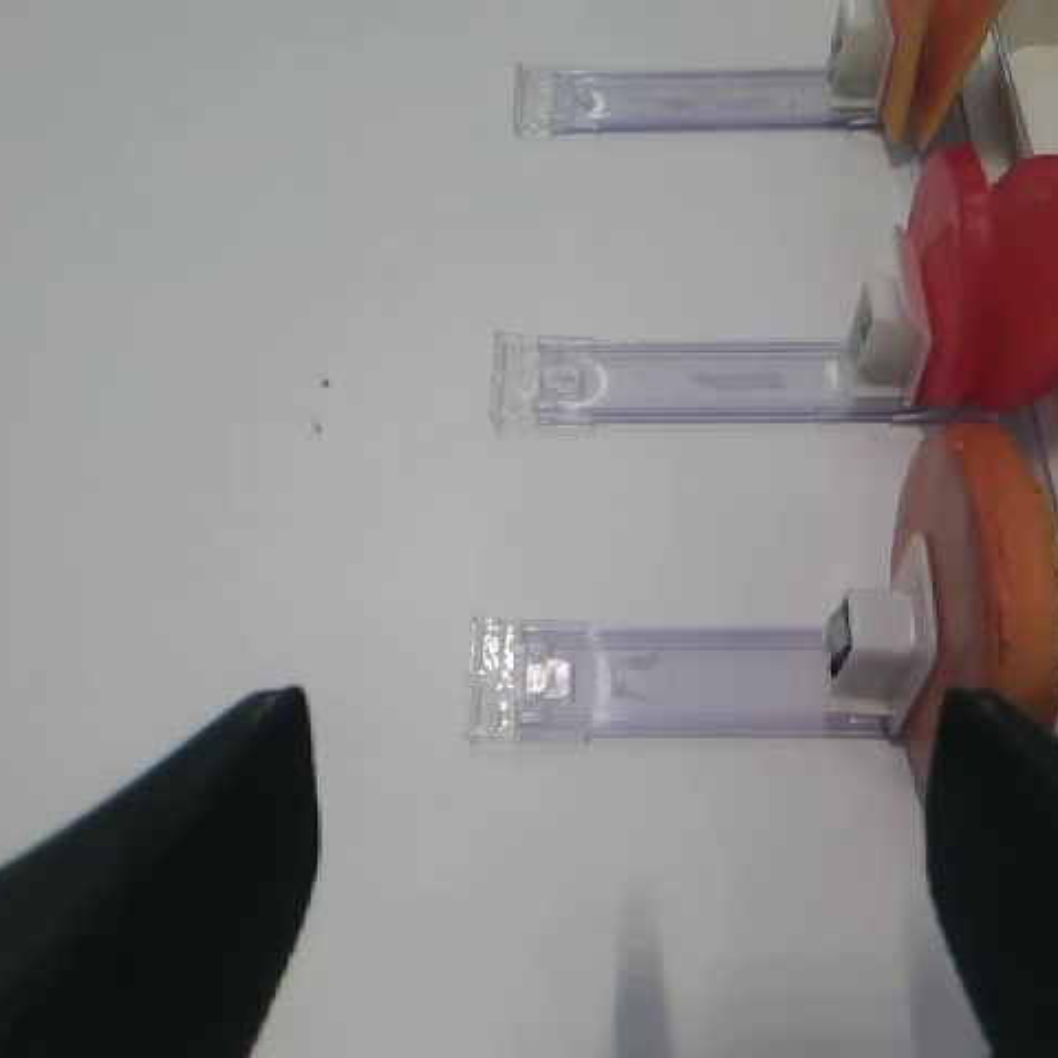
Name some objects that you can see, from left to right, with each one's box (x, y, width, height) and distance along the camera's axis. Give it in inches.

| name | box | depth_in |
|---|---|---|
| clear plastic rail | [465, 617, 425, 128] | 13.0 |
| clear plastic rail | [489, 333, 461, 95] | 15.3 |
| clear plastic rail | [514, 64, 365, 75] | 18.4 |

